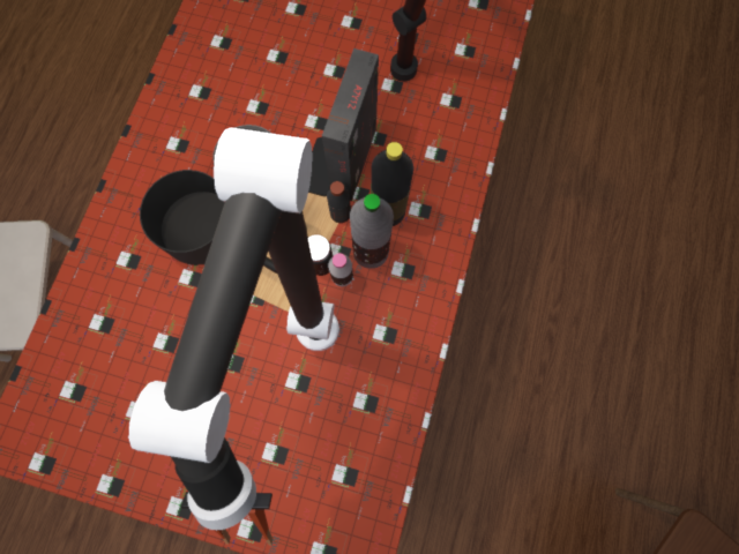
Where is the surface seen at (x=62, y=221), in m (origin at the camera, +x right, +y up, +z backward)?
(-1.340, 0.245, -2.218)

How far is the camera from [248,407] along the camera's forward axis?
1150 millimetres

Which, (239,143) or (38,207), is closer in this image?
(239,143)

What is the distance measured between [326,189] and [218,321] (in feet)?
2.631

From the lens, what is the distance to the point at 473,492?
1.950m

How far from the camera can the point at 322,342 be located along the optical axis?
3.781ft

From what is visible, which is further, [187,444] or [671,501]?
[671,501]

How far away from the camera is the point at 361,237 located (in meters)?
1.019

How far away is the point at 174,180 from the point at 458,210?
0.690 metres

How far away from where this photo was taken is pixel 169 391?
21.00 inches

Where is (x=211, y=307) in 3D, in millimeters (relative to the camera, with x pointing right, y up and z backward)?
(-160, -31, -515)

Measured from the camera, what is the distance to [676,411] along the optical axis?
2.028 m

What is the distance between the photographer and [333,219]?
1.258m

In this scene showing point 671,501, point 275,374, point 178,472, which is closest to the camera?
point 178,472

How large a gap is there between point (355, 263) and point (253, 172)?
2.470 ft

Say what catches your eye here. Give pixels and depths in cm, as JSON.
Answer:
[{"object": "box", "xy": [352, 121], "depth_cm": 100.5}, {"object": "bottle", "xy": [393, 179], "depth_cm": 101.9}, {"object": "jar", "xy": [320, 254], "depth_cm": 110.5}]

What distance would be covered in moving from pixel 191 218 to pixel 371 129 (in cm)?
49.6

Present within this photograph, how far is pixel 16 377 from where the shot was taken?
116.4 cm
